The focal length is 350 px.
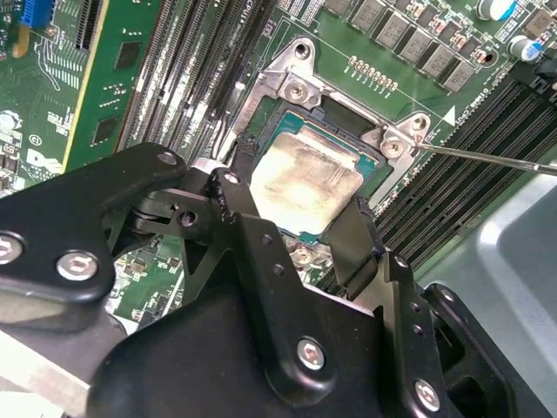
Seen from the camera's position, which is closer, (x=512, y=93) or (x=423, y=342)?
(x=423, y=342)

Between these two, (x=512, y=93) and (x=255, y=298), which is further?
(x=512, y=93)

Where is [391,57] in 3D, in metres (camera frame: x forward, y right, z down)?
(0.126, 0.042, -0.055)

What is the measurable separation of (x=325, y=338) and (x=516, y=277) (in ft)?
0.401

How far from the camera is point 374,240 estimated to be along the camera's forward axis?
0.420ft

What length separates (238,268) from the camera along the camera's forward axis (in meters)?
0.082

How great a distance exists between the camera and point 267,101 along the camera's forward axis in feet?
0.446

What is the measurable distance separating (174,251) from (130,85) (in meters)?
0.090

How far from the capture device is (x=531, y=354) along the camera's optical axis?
128 millimetres

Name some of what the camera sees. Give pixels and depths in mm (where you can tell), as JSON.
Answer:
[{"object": "cpu", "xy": [305, 185], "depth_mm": 149}, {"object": "thin wire locking lever", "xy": [487, 158]}]

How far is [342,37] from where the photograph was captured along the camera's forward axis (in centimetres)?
12.3

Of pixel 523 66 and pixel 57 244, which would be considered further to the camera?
pixel 523 66

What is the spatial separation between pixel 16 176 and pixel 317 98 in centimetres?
14.2

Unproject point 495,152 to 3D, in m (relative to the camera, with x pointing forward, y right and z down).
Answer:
(0.146, 0.093, -0.023)

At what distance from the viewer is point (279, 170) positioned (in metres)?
0.146

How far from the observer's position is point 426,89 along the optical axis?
0.132m

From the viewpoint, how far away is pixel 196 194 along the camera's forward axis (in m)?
0.106

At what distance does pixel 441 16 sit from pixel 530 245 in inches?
4.01
